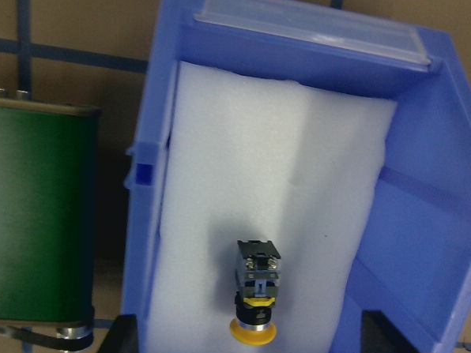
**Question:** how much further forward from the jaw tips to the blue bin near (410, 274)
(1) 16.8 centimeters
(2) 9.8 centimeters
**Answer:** (2)

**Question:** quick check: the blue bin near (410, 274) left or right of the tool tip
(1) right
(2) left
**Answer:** (1)

